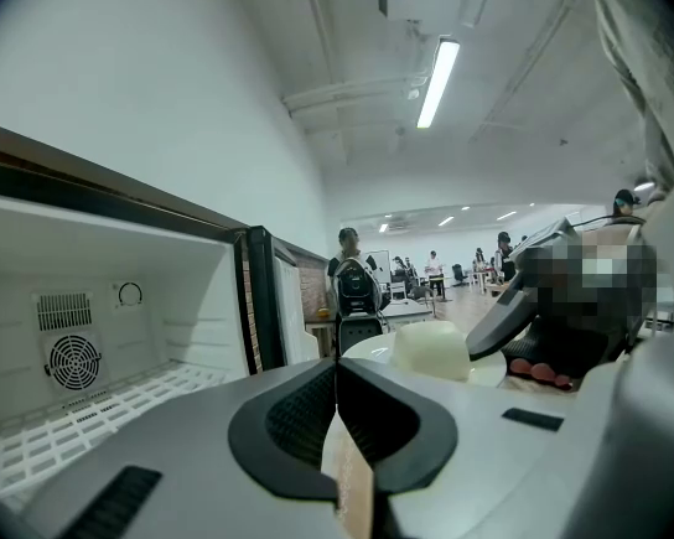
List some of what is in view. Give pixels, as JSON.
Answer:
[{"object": "block", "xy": [431, 350]}]

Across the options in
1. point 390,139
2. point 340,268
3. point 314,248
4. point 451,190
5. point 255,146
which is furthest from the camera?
point 451,190

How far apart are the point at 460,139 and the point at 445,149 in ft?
1.13

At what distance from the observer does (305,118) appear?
185.4 cm

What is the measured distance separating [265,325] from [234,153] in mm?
837

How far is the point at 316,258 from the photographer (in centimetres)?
247.4

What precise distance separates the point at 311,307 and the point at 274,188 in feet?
4.67

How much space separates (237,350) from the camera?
244mm

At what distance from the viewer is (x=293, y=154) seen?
156.6 centimetres

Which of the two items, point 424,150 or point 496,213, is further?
point 496,213

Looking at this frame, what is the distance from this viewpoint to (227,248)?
0.25 m

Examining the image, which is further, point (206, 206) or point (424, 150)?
point (424, 150)

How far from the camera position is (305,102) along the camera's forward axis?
54.86 inches

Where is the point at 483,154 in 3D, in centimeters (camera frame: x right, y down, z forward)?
(269.3, -211.5, 259.6)

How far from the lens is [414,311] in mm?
1638

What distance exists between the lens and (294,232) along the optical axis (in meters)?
1.45

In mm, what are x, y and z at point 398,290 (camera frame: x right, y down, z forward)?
(1523, 523, 4504)

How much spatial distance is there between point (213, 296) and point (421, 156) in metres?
3.63
